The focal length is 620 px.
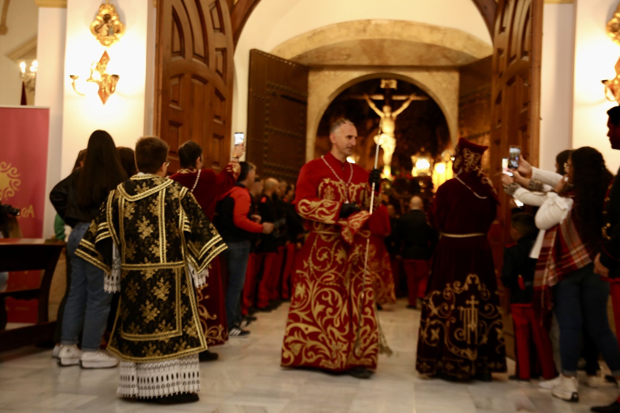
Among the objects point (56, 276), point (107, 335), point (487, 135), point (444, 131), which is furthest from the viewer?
point (444, 131)

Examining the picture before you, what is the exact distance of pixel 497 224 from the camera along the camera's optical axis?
6.61 m

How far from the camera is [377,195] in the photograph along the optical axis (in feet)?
14.9

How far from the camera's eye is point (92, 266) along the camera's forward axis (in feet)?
14.3

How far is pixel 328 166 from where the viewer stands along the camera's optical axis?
4.54 metres

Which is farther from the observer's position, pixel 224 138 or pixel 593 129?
pixel 224 138

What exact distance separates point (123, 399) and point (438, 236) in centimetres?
616

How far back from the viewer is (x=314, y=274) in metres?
4.45

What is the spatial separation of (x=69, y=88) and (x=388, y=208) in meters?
5.34

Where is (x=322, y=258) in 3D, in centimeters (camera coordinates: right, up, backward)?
(9, -38, -445)

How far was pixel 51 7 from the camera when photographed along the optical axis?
6.70 m

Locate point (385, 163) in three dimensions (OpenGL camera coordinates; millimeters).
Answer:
(1699, 964, -14008)

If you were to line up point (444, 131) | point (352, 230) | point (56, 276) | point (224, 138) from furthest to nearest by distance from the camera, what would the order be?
point (444, 131) → point (224, 138) → point (56, 276) → point (352, 230)

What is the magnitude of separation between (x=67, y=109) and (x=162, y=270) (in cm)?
360

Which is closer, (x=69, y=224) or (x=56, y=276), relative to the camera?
(x=69, y=224)

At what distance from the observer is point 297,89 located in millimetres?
11500

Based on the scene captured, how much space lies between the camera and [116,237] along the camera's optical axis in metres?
3.55

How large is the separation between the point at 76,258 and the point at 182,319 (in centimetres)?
144

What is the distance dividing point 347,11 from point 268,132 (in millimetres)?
2943

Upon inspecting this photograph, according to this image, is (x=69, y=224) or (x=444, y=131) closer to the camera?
(x=69, y=224)

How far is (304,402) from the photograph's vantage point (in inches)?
142

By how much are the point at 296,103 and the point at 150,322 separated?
8332mm

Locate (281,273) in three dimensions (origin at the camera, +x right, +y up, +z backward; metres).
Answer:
(-0.40, -0.95, -8.89)
